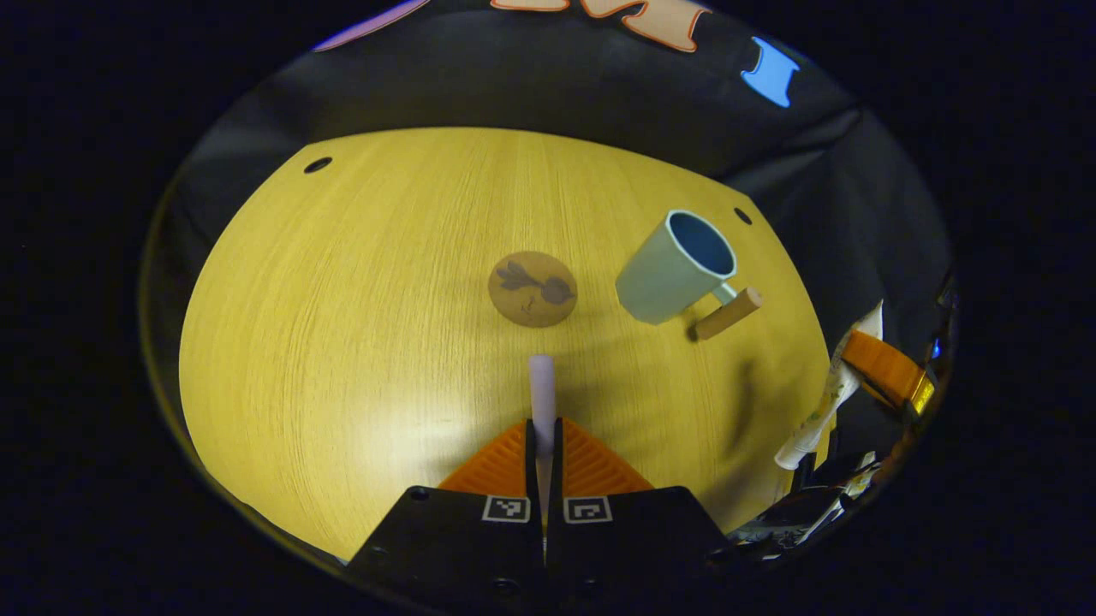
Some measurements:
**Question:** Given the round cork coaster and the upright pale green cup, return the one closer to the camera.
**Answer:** upright pale green cup

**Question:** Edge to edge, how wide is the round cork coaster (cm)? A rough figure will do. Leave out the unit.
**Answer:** 8

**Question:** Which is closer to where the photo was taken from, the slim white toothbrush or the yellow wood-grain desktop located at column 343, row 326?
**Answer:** slim white toothbrush

